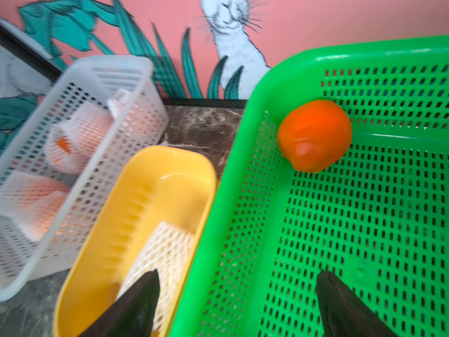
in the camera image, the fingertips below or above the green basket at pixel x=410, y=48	below
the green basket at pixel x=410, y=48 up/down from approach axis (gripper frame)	4.0 inches up
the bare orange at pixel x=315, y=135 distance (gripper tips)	6.1 inches
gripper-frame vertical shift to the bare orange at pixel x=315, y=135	1.1 inches up
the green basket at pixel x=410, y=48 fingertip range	8.9 inches
